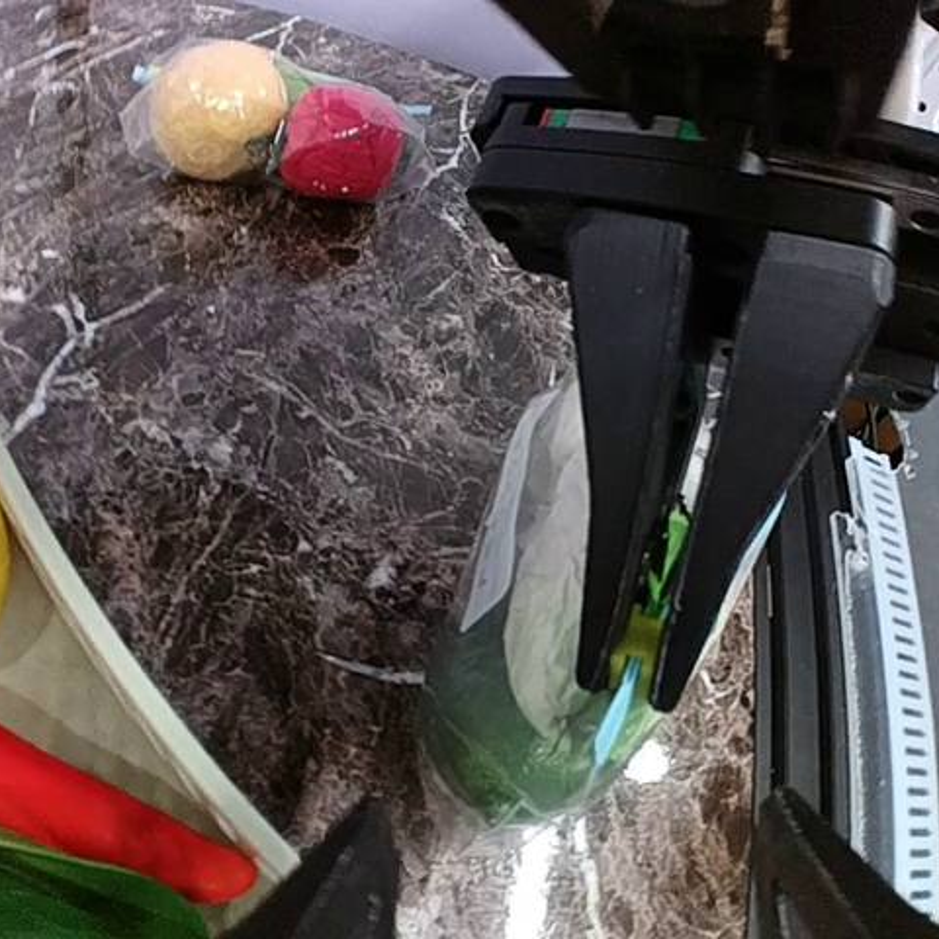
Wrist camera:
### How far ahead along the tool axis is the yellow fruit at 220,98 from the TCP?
Roughly 252 mm.

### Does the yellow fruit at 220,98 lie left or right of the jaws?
Left, as far as I can tell.

